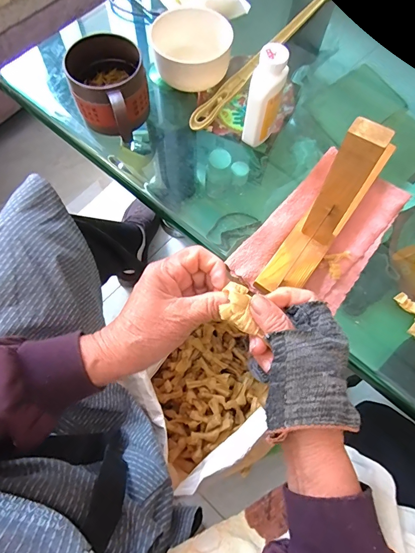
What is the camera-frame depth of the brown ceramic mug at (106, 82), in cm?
45.4
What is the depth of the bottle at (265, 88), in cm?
42.4
